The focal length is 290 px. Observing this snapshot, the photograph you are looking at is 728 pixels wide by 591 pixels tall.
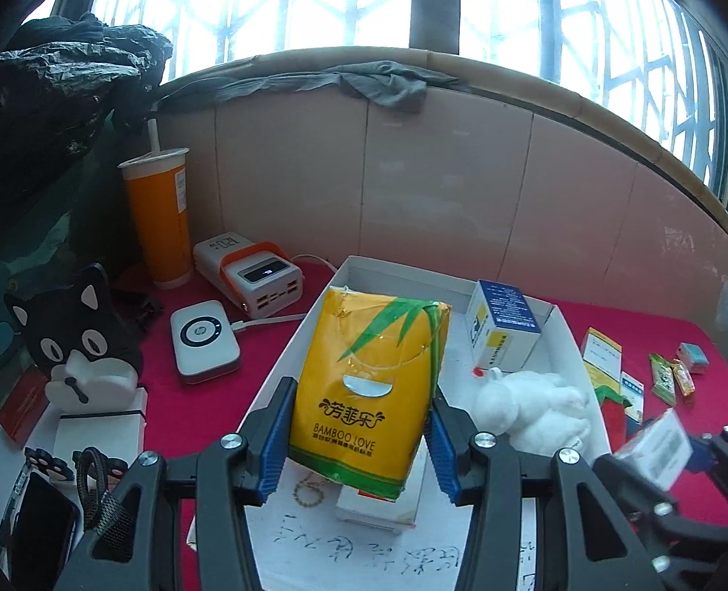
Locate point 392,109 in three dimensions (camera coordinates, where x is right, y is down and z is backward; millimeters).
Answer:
(31, -198, -266)

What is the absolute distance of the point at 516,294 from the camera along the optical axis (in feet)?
0.903

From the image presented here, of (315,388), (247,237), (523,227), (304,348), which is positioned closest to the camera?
(315,388)

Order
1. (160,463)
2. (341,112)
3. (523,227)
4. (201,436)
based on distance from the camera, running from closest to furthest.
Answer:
(160,463) < (201,436) < (341,112) < (523,227)

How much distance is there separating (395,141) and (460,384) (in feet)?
0.879

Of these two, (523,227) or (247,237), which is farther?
(247,237)

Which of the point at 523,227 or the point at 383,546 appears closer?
the point at 383,546

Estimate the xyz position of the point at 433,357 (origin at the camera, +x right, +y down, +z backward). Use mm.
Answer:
(24, 21, -97)

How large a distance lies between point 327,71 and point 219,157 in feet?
0.581

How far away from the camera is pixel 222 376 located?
222 millimetres

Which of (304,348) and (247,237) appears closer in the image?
(304,348)

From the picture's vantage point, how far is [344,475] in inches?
3.43

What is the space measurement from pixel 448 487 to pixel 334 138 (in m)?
0.344

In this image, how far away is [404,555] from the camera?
121 millimetres

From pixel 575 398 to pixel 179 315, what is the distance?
1.159 ft

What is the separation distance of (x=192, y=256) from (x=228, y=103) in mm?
207

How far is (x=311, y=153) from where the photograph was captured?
0.320m

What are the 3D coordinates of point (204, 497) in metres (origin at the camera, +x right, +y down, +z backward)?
(-0.038, 0.048, -0.050)

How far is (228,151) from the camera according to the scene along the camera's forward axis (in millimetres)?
322

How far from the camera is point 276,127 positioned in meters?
0.303

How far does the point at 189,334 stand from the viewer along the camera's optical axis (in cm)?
23.7

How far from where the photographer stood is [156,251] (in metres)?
0.288

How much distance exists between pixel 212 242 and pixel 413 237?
0.857ft
